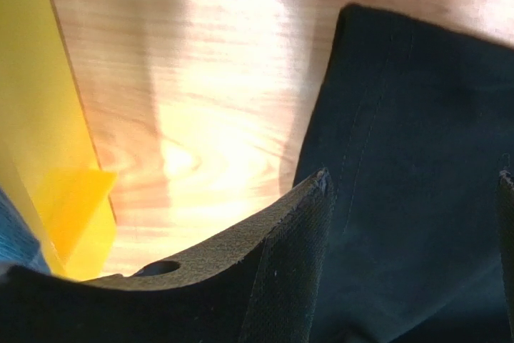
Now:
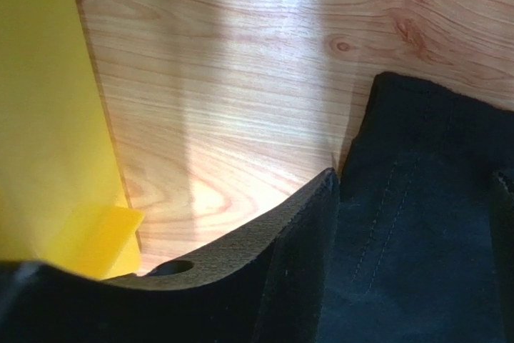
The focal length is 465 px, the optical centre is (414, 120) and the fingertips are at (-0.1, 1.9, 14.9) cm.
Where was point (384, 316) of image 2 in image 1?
[363, 255]
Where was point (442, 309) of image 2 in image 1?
[418, 243]
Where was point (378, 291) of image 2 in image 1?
[355, 227]
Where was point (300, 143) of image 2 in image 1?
[265, 93]
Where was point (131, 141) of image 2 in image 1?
[100, 106]
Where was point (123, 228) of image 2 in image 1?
[96, 191]
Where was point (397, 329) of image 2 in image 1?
[376, 267]
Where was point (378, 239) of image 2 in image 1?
[348, 173]
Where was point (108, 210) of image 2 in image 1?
[79, 176]
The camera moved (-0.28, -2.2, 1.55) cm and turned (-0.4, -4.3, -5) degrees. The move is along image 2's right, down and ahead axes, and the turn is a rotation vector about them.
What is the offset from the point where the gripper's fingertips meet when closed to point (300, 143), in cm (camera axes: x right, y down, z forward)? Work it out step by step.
In image 1: (265, 93)
Lens distortion: small
With the camera's turn undone = (265, 93) rotated by (0.4, 4.3, 5) degrees = (306, 79)
Disparity in y = 79 - 143 = -64 px
Pixels from centre = 79 - 120 = -41 px
Depth = (focal length · move down - pixels from centre · move ahead) / disparity = (465 · (-2.2) - (-41) · 1.55) / (-64) = (-1023 - (-63.55)) / (-64) = -959.45 / (-64) = 15.0 cm
Right of the camera = (x - centre x) · depth / focal length = (300 - 414) · 15.0 / 465 = -3.7 cm
Down from the camera = (y - centre y) · depth / focal length = (143 - 120) · 15.0 / 465 = 0.7 cm
Offset = (right, down, depth) - fingertips = (-3.7, 0.7, 15.0) - (-0.1, 1.9, 14.9) = (-3.6, -1.2, 0.1) cm
Is that point where the fingertips would close? maybe
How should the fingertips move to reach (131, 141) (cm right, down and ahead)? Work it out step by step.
In image 1: (100, 106)
Lens distortion: small
With the camera's turn undone = (100, 106) rotated by (0.4, 4.3, 5) degrees = (151, 79)
Disparity in y = 79 - 141 = -62 px
Pixels from centre = 79 - 120 = -41 px
Depth = (focal length · move down - pixels from centre · move ahead) / disparity = (465 · (-2.2) - (-41) · 1.55) / (-62) = (-1023 - (-63.55)) / (-62) = -959.45 / (-62) = 15.5 cm
Right of the camera = (x - centre x) · depth / focal length = (131 - 414) · 15.5 / 465 = -9.4 cm
Down from the camera = (y - centre y) · depth / focal length = (141 - 120) · 15.5 / 465 = 0.7 cm
Offset = (right, down, depth) - fingertips = (-9.4, 0.7, 15.5) - (-0.1, 1.9, 14.9) = (-9.3, -1.2, 0.6) cm
Is that point where the fingertips would close? no
